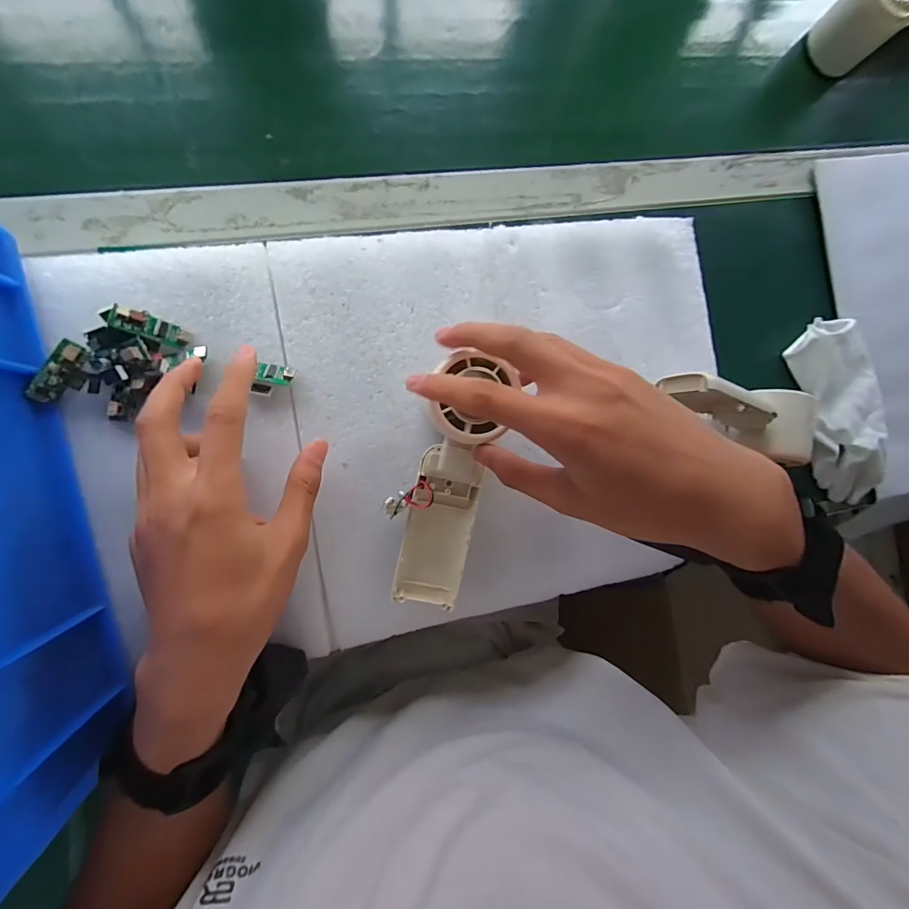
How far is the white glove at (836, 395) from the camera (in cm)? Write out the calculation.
Edge pixels: (817, 318), (865, 497)
Real size ≈ 16.4 cm
Size in pixels = √((865 - 817)² + (497 - 318)²) = 185 px
Focal length ≈ 410 px
Distance = focal length · real size / size in pixels = 410 · 16.4 / 185 = 36.3 cm
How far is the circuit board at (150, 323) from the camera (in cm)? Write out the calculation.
Edge pixels: (100, 311), (190, 342)
Real size ≈ 5.8 cm
Size in pixels = √((190 - 100)² + (342 - 311)²) = 95 px
Distance = focal length · real size / size in pixels = 410 · 5.8 / 95 = 25.0 cm
